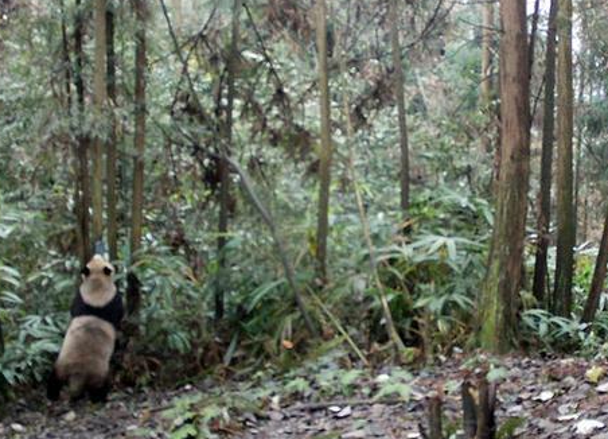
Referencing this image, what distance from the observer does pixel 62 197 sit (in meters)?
10.8

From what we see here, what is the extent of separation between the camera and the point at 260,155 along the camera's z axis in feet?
37.1

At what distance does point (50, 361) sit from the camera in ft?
31.6

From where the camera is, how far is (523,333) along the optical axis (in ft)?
30.5

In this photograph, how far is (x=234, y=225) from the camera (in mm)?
11083

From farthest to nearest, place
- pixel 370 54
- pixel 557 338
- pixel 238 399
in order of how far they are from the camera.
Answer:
pixel 370 54 → pixel 557 338 → pixel 238 399

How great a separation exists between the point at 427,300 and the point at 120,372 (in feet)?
10.3

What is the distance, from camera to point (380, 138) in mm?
13272

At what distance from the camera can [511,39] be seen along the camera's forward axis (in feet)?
28.7

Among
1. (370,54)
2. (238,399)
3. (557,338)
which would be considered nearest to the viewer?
(238,399)

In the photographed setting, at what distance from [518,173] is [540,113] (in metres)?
7.42

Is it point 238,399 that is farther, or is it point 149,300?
point 149,300

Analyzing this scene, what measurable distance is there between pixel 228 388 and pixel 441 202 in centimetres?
341

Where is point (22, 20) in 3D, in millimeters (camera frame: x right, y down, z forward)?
(-2888, -2033, 10251)

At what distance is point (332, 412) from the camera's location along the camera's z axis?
7617 mm

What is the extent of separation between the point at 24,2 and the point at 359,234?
425 centimetres

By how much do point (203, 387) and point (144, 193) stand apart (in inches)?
105

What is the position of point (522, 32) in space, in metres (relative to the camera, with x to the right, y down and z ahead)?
(1.96, -1.67, 8.77)

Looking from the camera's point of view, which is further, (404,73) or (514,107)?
(404,73)

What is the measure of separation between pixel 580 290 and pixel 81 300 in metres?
7.25

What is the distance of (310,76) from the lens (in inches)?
458

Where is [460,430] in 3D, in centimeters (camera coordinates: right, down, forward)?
(98, 132, 606)

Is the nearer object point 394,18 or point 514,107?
point 514,107
